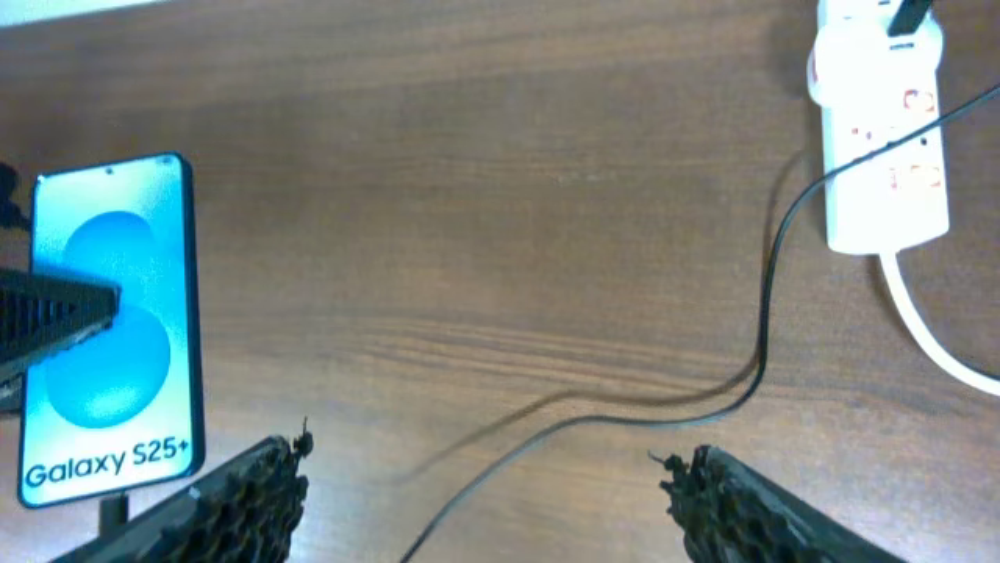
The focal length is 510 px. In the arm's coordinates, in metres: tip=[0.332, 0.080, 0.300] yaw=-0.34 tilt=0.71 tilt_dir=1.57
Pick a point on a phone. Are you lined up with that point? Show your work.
Phone: pixel (113, 427)
Spot straight below the gripper: (608, 417)
Offset right in the image ≈ -0.194 m
Offset up in the image ≈ -0.002 m
Image right, in the arm's axes = (cos(yaw), sin(yaw)) = (cos(-0.34), sin(-0.34)) = (0.943, -0.333)
Image up, in the arm's axes = (-sin(yaw), cos(yaw)) = (0.333, 0.943)
Move = offset right × image right + offset up × image up = -0.194 × (0.943, -0.333) + (-0.002) × (0.333, 0.943) = (-0.184, 0.063) m
New position = tip + move = (0.332, 0.080) + (-0.184, 0.063) = (0.148, 0.143) m
Distance to move = √((-0.184)² + 0.063²) = 0.194 m
Lined up (within 0.02 m)? 0.194 ≥ 0.02, so no
